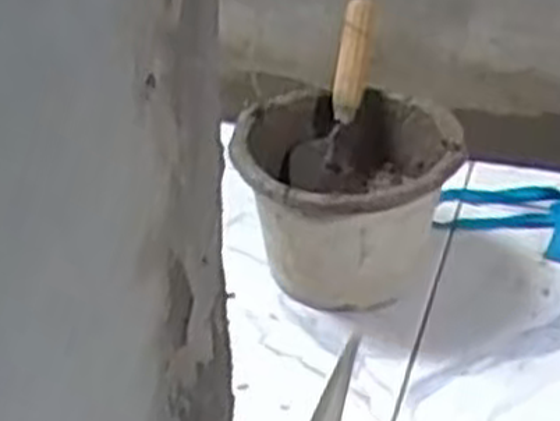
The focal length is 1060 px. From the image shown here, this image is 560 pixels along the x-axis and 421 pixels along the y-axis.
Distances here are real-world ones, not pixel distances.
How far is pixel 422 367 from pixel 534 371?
0.103 m

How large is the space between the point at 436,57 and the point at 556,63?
144 mm

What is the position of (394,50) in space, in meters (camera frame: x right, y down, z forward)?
(0.138, -0.191, 1.261)

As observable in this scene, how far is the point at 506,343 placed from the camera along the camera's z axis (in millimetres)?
1009

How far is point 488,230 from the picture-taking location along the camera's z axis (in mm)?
1193

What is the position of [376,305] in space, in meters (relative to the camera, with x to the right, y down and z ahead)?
(0.095, 0.093, 1.035)

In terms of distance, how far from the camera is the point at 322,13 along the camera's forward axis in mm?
1327

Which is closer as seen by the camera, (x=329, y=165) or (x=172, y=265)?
(x=172, y=265)

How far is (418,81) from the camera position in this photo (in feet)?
4.244

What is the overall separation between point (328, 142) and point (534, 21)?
0.308 metres

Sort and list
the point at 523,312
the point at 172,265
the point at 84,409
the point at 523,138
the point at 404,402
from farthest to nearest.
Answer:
the point at 523,138
the point at 523,312
the point at 404,402
the point at 172,265
the point at 84,409

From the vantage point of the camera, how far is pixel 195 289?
0.353m

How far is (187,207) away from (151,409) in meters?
0.063

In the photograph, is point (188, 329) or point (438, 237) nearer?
point (188, 329)

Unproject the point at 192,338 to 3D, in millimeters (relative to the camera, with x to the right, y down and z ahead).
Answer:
(-29, 42, 357)

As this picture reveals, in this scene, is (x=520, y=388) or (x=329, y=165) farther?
(x=329, y=165)

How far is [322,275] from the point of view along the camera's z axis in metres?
1.017

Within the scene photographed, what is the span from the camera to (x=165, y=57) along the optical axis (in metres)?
0.296

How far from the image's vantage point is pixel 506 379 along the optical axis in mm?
957

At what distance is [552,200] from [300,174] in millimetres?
306

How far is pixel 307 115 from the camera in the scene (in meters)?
1.107

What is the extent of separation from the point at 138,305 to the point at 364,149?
825mm

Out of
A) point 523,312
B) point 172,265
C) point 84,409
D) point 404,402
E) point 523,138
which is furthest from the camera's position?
point 523,138
